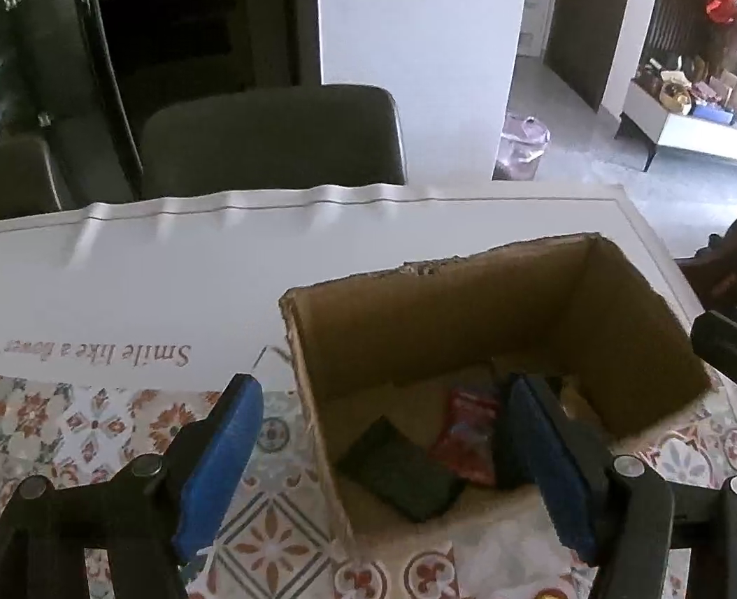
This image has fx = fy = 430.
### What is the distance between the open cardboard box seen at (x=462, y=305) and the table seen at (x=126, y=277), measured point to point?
39 centimeters

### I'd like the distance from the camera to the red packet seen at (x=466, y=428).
33 centimeters

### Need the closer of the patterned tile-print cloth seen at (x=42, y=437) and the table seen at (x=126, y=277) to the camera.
the patterned tile-print cloth

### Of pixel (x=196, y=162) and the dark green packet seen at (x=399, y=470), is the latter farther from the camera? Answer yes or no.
no

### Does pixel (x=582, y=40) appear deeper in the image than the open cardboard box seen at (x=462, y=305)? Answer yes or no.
yes

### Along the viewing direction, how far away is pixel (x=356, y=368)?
32 centimeters

